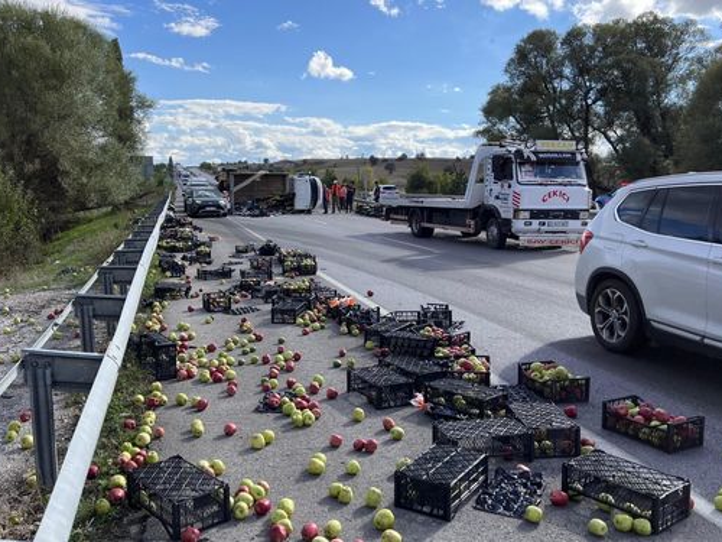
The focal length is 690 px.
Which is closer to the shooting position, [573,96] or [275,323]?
[275,323]

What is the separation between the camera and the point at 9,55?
30.3 meters

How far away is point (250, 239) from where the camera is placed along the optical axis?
23556 mm

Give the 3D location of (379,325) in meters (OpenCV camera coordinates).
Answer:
(0.21, 0.66, 8.29)

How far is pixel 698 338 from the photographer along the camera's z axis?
21.0 ft

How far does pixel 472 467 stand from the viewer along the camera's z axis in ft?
14.2

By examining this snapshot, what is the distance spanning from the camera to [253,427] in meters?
5.70

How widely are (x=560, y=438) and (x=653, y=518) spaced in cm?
108

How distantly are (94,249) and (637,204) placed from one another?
52.0ft

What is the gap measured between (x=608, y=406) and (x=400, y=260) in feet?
37.6

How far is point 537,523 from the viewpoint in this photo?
4061mm

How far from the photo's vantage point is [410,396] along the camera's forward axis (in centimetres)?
624

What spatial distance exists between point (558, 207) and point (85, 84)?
78.4ft

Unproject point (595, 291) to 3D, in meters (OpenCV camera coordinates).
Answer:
(2.65, 0.23, 7.92)

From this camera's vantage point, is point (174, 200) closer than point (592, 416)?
No

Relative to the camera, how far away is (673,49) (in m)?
47.8

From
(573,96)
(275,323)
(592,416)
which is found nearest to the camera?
(592,416)

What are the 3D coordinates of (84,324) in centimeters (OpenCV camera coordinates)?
(-239, 46, 584)

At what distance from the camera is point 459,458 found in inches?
174

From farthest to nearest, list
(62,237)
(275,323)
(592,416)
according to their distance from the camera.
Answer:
(62,237)
(275,323)
(592,416)

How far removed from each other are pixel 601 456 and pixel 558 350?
3.54 meters

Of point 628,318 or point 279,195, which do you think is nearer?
point 628,318

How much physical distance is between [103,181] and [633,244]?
1197 inches
